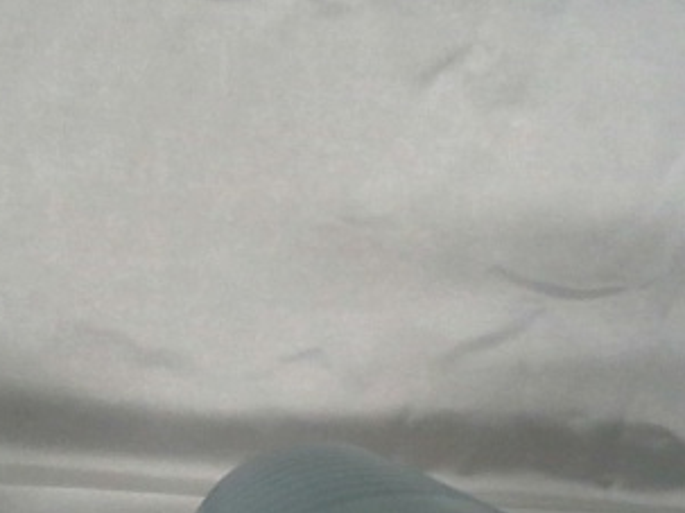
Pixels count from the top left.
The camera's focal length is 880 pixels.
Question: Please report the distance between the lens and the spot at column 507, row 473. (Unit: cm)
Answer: 36.4 cm

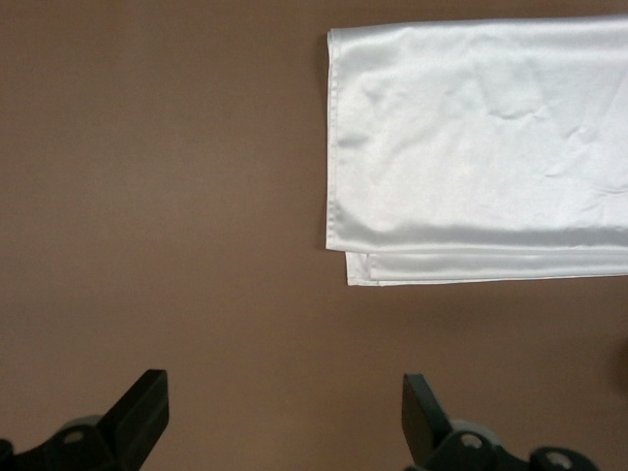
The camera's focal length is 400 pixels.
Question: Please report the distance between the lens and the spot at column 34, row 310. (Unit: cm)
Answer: 58.8 cm

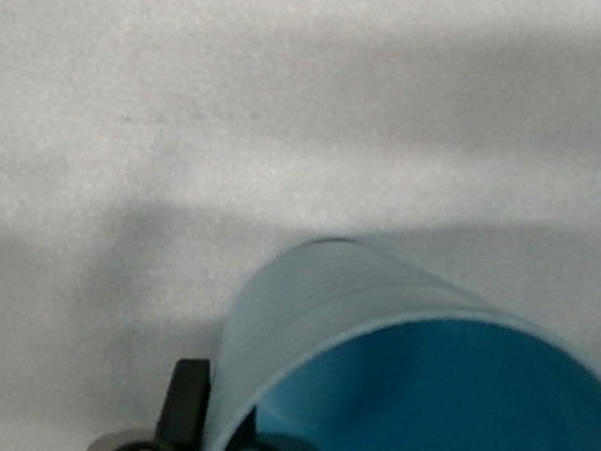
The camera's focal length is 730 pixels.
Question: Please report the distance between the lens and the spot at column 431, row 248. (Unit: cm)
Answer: 19.7 cm

